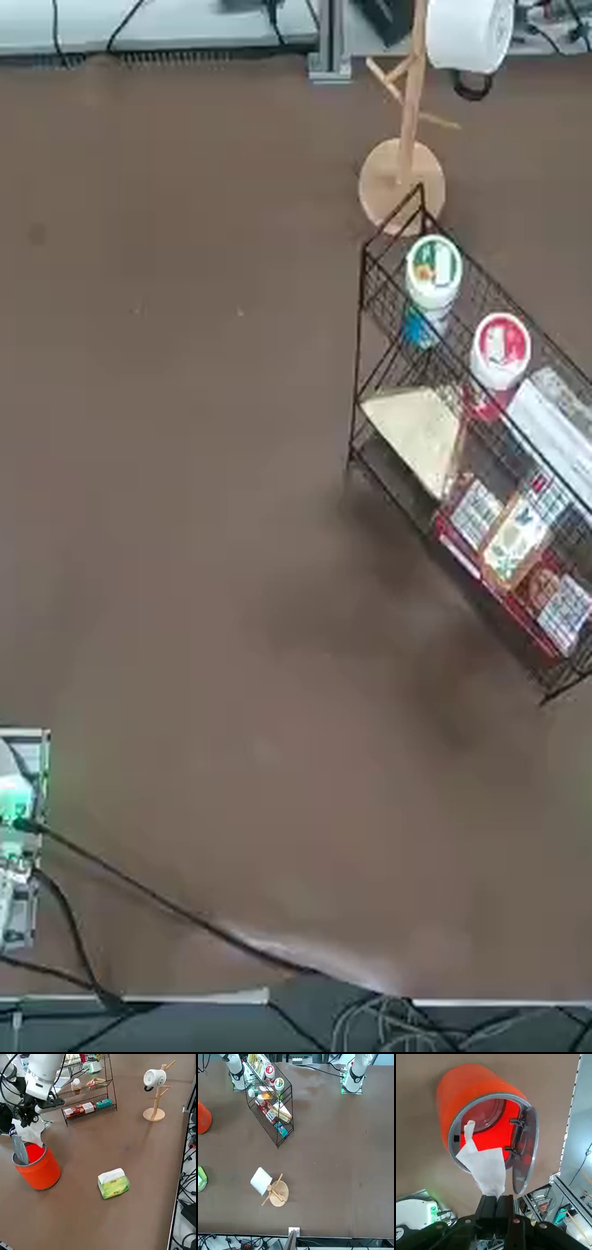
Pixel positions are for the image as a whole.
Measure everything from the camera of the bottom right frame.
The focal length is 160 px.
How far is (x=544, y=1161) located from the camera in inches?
27.02

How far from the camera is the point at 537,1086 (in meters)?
0.468

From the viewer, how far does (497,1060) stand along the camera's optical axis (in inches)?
15.51

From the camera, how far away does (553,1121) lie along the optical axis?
22.36 inches

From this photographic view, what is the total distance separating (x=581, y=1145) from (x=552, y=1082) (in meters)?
1.745

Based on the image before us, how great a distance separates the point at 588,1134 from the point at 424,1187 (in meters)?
1.935

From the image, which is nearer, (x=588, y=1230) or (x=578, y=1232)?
(x=588, y=1230)

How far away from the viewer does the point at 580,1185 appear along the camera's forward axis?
8.460 ft

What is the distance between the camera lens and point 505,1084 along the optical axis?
263 mm

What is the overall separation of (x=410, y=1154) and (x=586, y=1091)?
162.8 centimetres

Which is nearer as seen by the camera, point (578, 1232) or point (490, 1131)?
point (490, 1131)

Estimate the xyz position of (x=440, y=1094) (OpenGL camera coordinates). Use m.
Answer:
(-0.109, 0.118, -0.332)

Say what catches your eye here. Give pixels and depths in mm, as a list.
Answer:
- bin (482, 1115): 451 mm
- tissue (483, 1166): 156 mm

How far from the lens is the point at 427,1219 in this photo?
1.744 ft

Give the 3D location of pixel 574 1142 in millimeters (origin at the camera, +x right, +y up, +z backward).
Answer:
(984, 113, -1854)

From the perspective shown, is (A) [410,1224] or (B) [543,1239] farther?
(A) [410,1224]

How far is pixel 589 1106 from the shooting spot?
1.586 metres

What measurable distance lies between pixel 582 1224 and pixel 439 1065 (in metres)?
3.322
